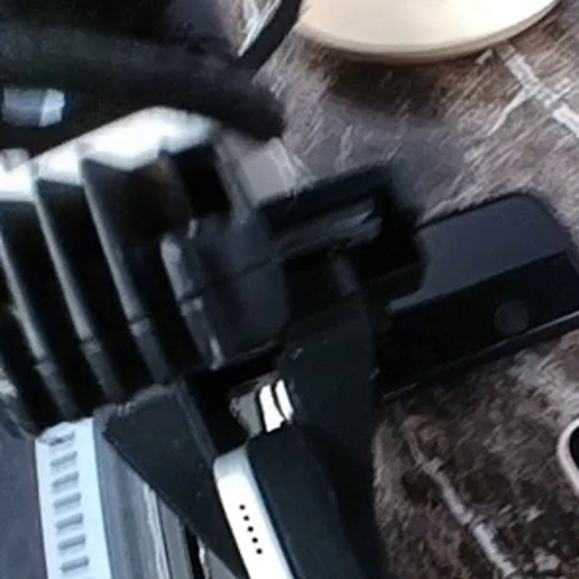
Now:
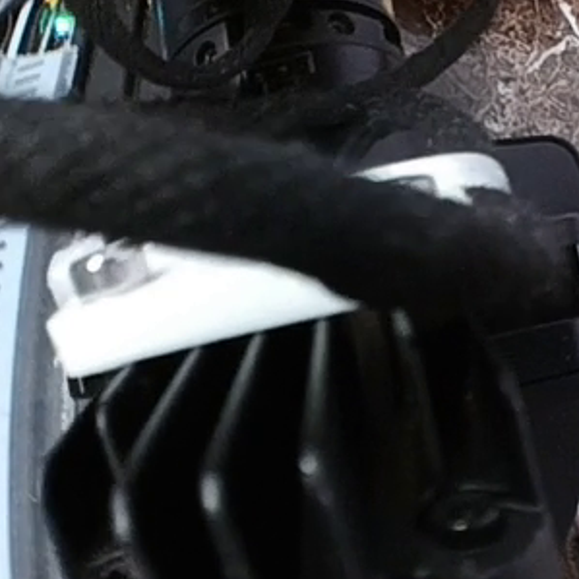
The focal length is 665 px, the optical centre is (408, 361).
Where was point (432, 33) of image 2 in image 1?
[399, 120]
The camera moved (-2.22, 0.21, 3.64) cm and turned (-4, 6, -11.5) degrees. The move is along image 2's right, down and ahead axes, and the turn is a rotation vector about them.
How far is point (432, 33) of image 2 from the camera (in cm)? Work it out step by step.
Same point in image 1: (399, 120)
Lens distortion: too large to triangulate
Depth by eye ≈ 31.0 cm
